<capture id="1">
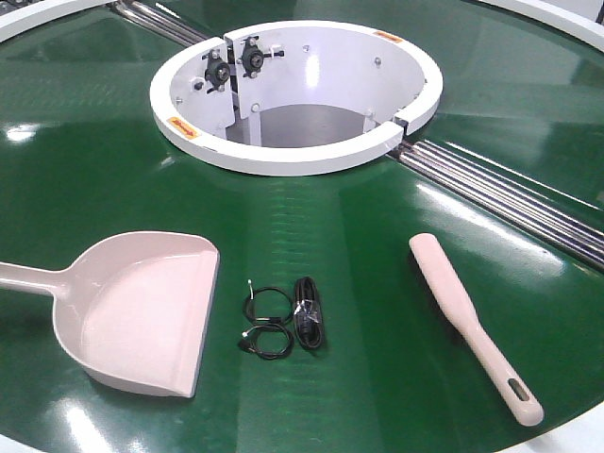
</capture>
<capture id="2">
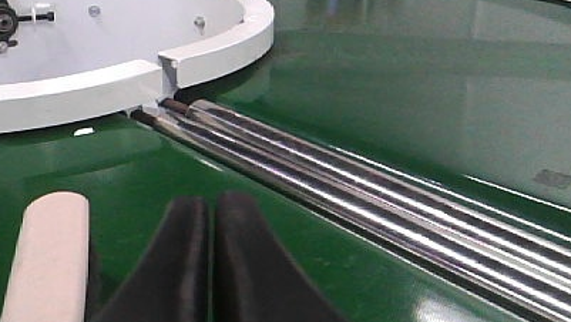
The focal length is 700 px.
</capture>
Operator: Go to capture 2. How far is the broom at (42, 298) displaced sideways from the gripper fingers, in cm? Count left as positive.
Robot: 7.3
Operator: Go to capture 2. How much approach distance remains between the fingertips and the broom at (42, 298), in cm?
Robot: 15.9
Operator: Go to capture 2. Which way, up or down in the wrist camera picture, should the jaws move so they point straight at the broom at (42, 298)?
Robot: down
